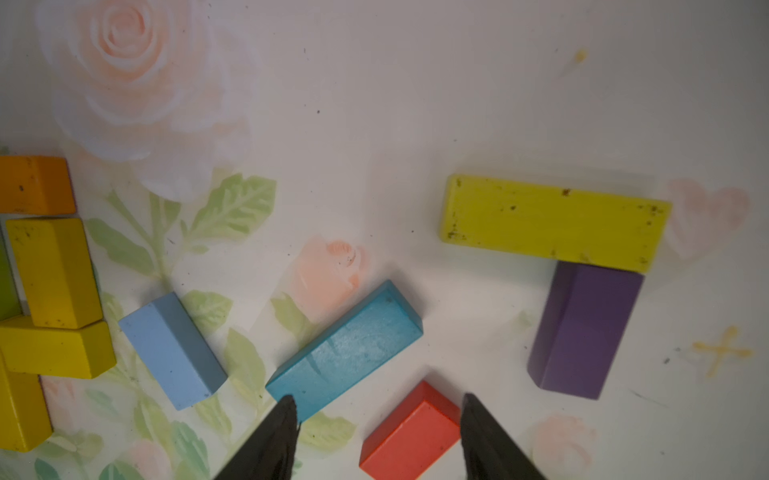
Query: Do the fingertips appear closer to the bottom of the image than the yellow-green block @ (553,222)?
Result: yes
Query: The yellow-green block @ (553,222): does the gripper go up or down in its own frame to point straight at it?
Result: up
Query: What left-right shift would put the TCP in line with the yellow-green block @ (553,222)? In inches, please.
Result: 3.0 inches right
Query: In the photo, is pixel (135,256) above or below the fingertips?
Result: above
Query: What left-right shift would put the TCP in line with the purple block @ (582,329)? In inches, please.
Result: 3.7 inches right
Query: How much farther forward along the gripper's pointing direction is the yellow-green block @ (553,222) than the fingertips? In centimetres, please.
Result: 4.8 centimetres
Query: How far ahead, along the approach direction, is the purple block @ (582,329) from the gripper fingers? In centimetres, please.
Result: 3.5 centimetres
